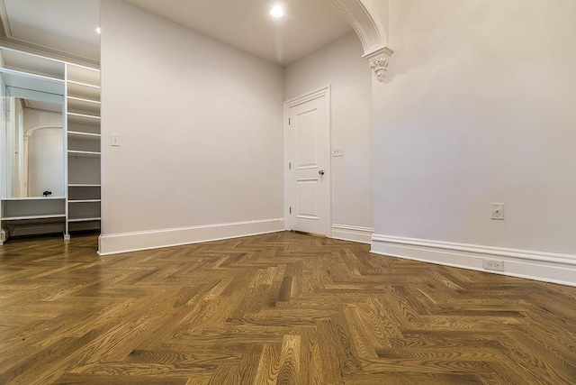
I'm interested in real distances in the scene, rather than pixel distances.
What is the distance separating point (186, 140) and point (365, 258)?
2361mm

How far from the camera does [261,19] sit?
9.57 ft

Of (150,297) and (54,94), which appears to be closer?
(150,297)

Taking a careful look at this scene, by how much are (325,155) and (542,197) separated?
7.20ft

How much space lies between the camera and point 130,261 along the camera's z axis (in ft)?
7.33

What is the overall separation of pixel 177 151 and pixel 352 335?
268 cm

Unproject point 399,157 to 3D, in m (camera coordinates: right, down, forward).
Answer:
(1.04, -0.33, 2.43)

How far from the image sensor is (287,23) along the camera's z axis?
3.00 metres

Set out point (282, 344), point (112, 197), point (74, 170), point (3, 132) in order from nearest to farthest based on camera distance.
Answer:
point (282, 344) < point (112, 197) < point (3, 132) < point (74, 170)

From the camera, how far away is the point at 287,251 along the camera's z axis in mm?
2629

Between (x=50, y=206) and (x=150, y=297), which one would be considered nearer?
(x=150, y=297)

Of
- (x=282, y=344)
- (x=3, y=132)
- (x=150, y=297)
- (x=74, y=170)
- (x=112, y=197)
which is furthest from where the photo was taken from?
(x=74, y=170)

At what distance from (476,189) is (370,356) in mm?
1668

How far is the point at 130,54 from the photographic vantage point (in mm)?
2688

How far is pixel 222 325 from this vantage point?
116 cm

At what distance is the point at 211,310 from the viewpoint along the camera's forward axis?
131 cm

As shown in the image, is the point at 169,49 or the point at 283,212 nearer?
the point at 169,49

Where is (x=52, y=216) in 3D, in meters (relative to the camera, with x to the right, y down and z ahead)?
(-3.11, 0.32, 3.44)

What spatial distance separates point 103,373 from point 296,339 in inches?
26.3

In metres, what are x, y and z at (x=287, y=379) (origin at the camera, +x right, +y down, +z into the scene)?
(0.00, 0.59, 0.82)

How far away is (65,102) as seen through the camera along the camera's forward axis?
3.33 meters

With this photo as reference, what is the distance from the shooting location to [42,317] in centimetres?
124

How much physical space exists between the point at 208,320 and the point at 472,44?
262 centimetres
